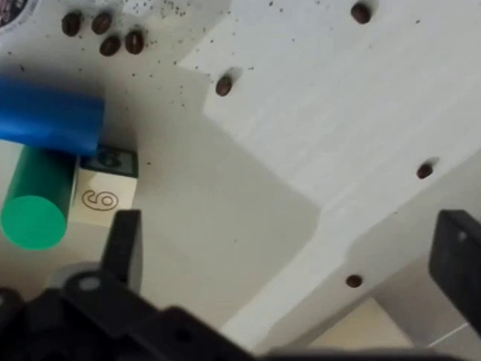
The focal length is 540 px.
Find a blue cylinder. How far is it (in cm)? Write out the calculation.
Pixel: (23, 113)
Edges: (28, 145), (40, 87)
Apparent span = √((40 − 28)² + (145 − 87)²) = 59 px
Actual span ≈ 2.7 cm
Distance from the camera = focal length × actual span ÷ apparent span = 540 × 2.7 ÷ 59 = 24.7 cm
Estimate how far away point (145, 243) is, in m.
0.316
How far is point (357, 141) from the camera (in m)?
0.297
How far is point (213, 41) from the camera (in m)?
0.263
